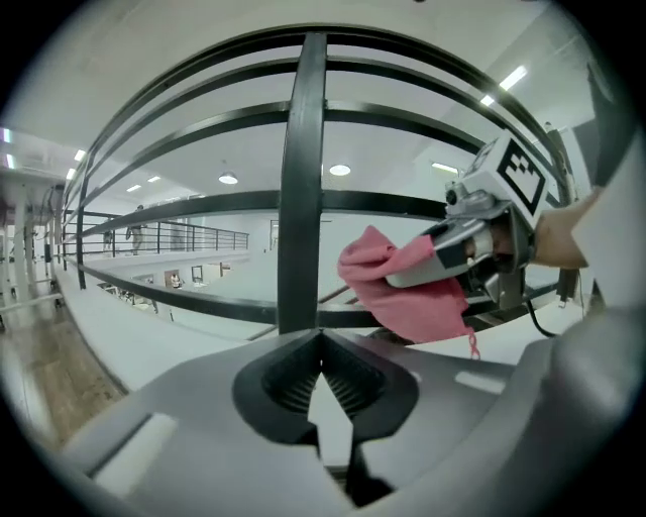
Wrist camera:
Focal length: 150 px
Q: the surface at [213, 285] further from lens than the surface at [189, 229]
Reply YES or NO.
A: NO
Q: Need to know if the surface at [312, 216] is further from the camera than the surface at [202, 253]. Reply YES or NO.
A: NO
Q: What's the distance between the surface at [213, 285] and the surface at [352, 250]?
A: 2.01 meters
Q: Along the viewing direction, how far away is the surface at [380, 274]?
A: 0.12 meters
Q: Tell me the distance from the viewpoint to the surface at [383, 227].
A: 1.50 meters
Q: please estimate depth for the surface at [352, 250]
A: 0.14 meters
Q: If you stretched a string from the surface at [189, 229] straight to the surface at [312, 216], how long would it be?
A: 5.55 meters
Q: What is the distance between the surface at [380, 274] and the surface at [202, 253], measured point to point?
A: 5.28 meters
